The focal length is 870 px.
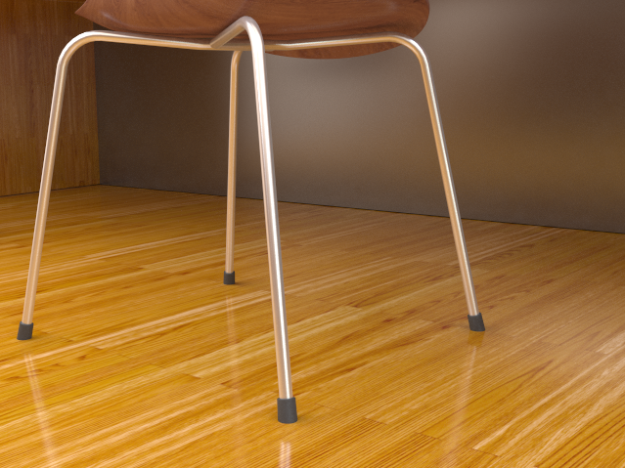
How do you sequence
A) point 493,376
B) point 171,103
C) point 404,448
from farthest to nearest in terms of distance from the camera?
point 171,103 > point 493,376 > point 404,448

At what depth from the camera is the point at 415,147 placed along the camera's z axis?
1.95 metres

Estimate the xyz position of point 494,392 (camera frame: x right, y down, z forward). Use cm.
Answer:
(17, 15, 85)

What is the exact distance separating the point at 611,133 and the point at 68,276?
1.04 metres

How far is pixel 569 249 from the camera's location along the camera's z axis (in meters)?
1.55

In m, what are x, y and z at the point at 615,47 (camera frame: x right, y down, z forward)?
(0.56, -0.35, 1.65)

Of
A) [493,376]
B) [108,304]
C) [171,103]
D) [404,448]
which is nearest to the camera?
[404,448]

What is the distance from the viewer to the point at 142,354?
0.97 metres

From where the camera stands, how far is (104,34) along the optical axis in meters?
0.95

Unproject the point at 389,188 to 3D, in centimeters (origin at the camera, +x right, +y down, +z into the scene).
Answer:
(18, -11, 200)

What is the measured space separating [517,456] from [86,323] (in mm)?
592

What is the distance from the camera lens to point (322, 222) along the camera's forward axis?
1.88m

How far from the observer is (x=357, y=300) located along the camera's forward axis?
1.21 metres

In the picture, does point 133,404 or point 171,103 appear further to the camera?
point 171,103

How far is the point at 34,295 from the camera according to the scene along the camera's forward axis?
3.34 feet

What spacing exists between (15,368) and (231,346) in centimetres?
24

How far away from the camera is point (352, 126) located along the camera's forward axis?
6.70ft

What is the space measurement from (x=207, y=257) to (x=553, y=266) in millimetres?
571

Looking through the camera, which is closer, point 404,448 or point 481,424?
point 404,448

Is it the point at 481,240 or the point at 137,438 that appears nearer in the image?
the point at 137,438

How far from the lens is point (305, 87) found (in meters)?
2.11

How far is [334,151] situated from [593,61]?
2.09 feet

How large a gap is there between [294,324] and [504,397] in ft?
1.05
